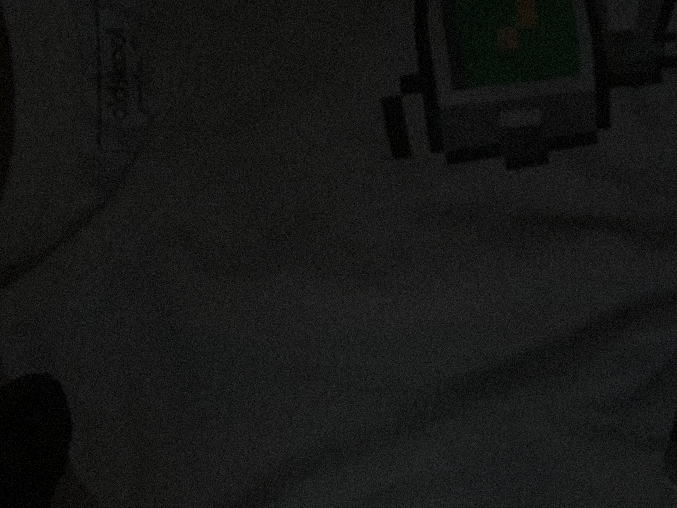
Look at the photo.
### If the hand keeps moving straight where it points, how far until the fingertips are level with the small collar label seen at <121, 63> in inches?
6.2 in

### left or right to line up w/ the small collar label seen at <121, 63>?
left

